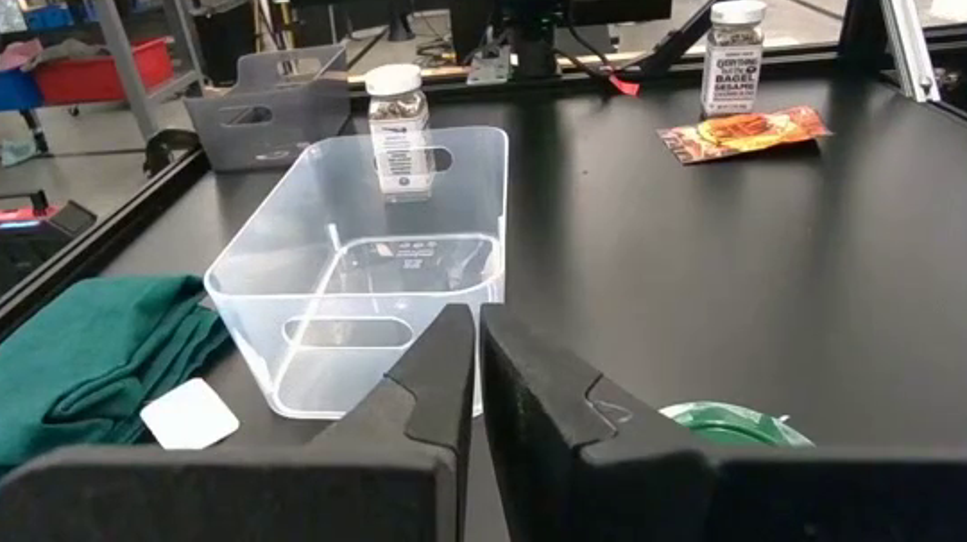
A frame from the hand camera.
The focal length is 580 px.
Do you know how far the fingertips are from the white bin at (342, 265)? Round it.
Answer: 32 cm.
Determine whether the white lid at (391, 79) is within 80 cm of the end-effector fingertips. (Y/N)
Answer: Y.
How do I get my jaws over to the green lid at (729, 424)? Need all three directions. Round it.
Answer: Right by 6 cm; down by 3 cm; forward by 1 cm.
